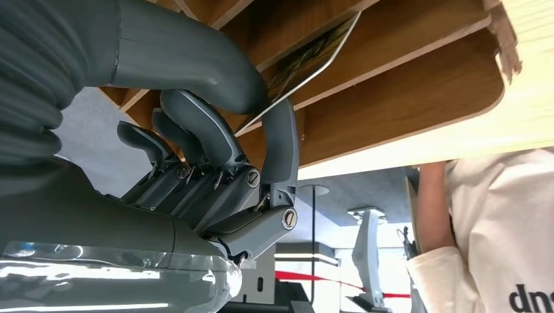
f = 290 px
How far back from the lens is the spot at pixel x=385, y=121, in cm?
Roughly 14 centimeters from the viewpoint.

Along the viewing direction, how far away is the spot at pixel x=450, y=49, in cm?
Estimated at 13 centimeters.

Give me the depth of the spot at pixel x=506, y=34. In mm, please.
Maybe 97 millimeters.

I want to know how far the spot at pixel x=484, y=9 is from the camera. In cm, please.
Maybe 10 centimeters.

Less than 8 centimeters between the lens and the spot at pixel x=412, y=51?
No.

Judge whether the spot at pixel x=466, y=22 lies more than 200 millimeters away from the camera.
No.

